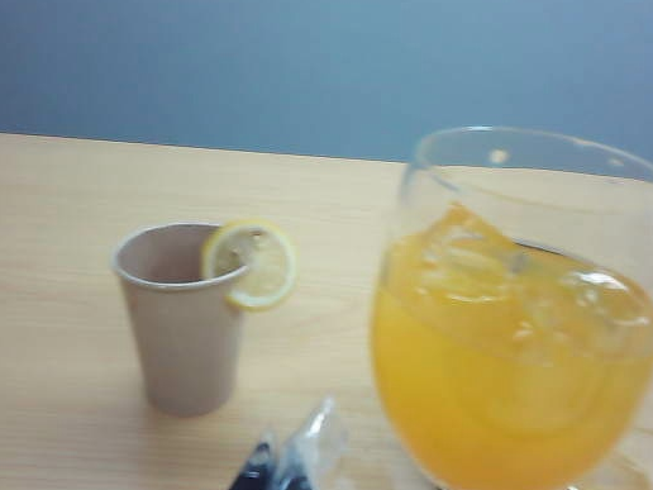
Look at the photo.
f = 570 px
the orange juice @ <511, 374> separation from fingertips:
67 mm.
approach-axis distance from the gripper tips to the paper cup @ <187, 312>:
170 mm.
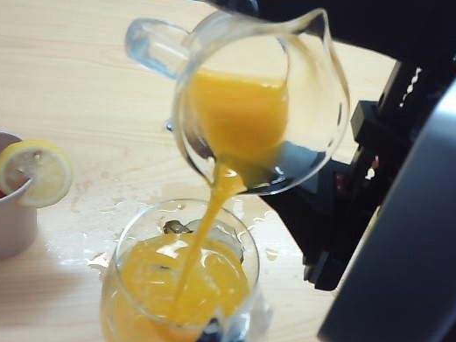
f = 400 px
the lemon slice @ <47, 176> separation from fingertips:
264 mm.
